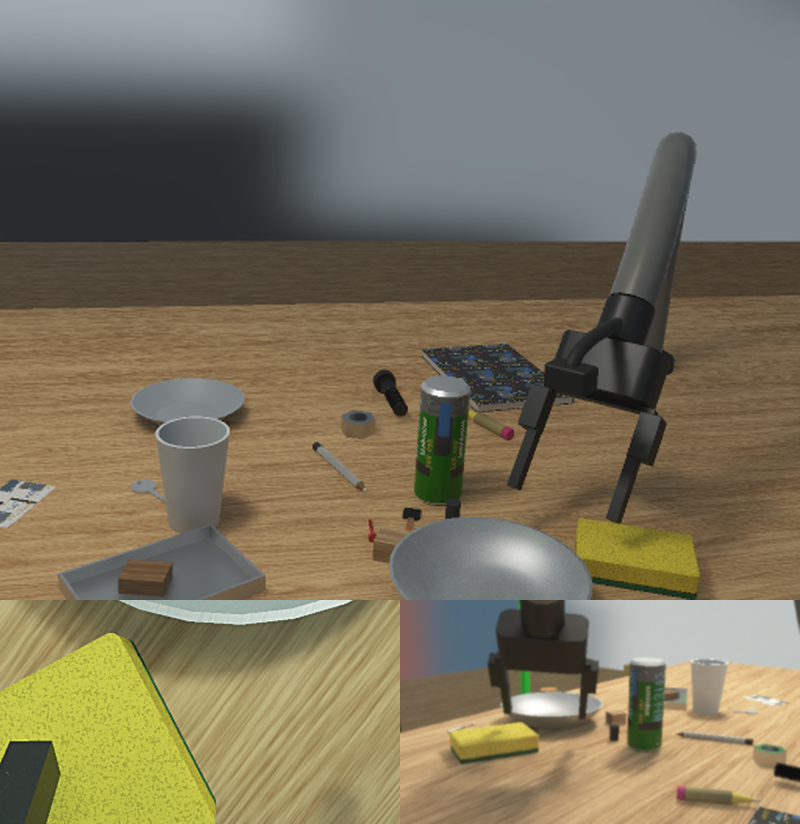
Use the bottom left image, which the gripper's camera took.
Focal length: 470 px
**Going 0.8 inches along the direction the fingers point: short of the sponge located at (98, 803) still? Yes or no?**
No.

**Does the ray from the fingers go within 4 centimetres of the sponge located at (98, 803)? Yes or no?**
No.

